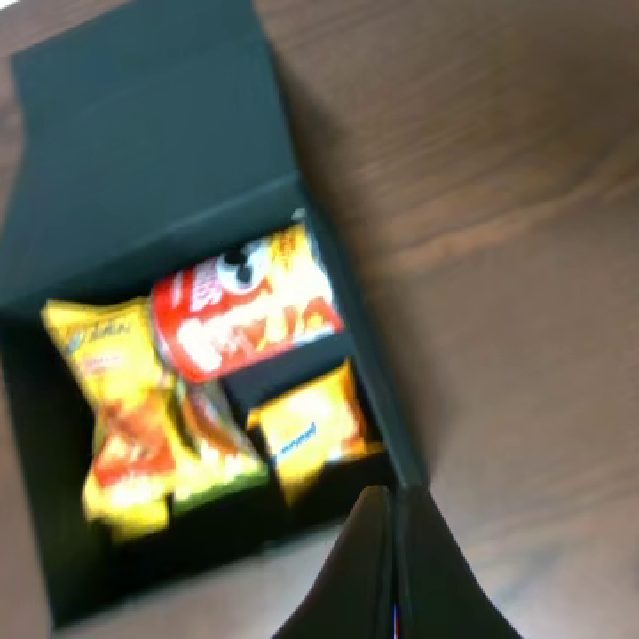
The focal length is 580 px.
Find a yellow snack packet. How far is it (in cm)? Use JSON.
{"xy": [311, 423], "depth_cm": 33.5}
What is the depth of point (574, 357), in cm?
34.9
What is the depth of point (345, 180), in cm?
39.4
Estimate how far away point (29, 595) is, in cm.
37.2
